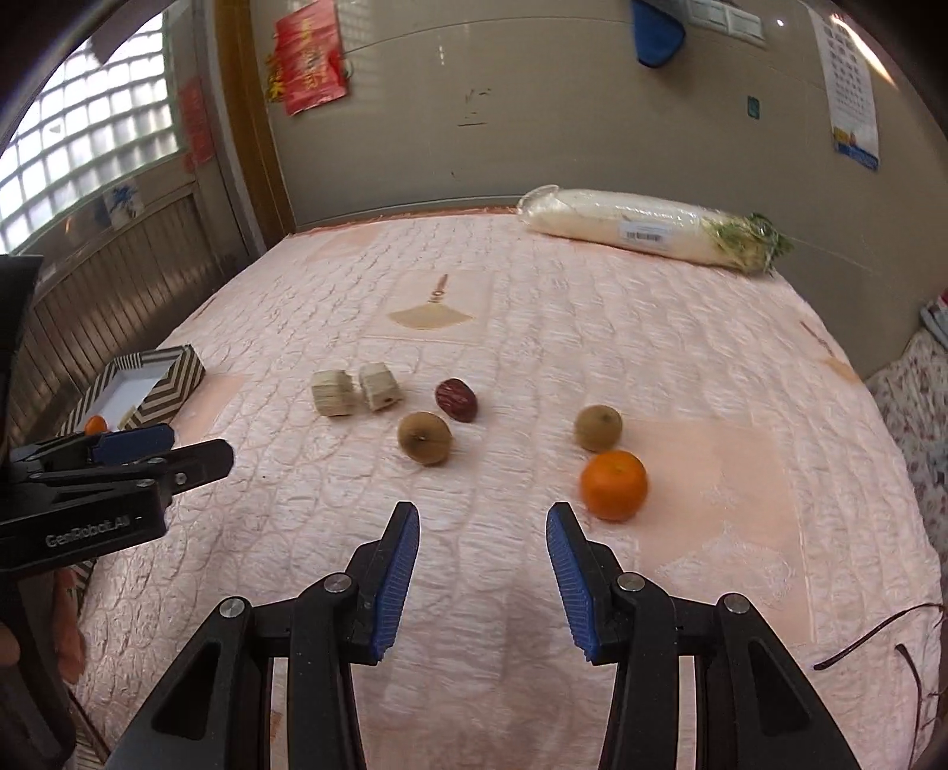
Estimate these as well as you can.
- camera proximity the brown round fruit at pixel column 422, row 431 vs the orange at pixel column 614, row 482: the orange
- measured distance the brown round fruit at pixel column 422, row 431 to the orange at pixel column 614, row 482: 9.4 cm
- the brown round fruit at pixel column 422, row 431 est. width: 2.8 cm
